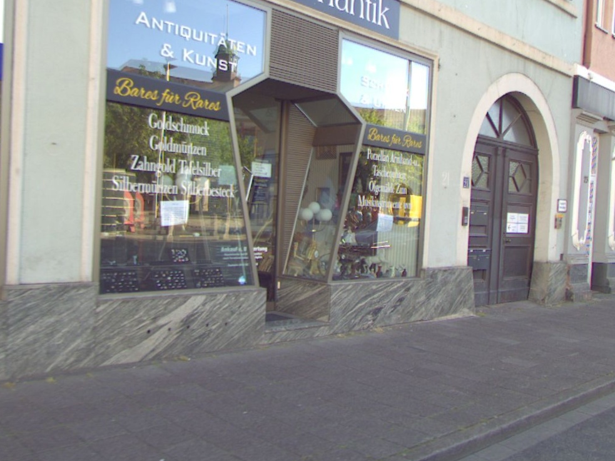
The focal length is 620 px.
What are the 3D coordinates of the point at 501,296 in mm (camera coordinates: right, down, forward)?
(3071, 1014, 10205)

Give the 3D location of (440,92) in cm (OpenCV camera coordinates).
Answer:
(171, -173, 828)

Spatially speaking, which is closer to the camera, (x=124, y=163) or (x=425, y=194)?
(x=425, y=194)

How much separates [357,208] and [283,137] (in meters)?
2.44

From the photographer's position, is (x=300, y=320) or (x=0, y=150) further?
(x=300, y=320)

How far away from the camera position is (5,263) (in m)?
4.38

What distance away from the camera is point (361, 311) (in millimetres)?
7184

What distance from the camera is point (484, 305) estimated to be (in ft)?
31.3

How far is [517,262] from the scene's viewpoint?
10648mm

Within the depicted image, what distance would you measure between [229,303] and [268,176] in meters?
2.04

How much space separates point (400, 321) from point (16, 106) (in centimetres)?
505

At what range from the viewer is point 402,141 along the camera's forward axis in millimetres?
7771

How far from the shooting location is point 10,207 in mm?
4394

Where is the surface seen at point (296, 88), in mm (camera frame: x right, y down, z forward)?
(-131, -1504, 6860)

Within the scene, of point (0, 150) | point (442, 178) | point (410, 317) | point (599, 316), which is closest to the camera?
point (0, 150)

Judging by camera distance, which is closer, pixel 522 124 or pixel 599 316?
pixel 599 316

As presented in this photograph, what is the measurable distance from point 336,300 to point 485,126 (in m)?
4.38

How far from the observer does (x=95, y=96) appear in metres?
4.76

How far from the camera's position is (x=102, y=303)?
15.9 feet

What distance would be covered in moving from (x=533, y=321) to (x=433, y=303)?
1454 mm

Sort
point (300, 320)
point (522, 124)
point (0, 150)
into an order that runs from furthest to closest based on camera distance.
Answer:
point (522, 124) → point (300, 320) → point (0, 150)

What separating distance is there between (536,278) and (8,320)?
8.98m

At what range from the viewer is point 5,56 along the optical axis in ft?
14.1
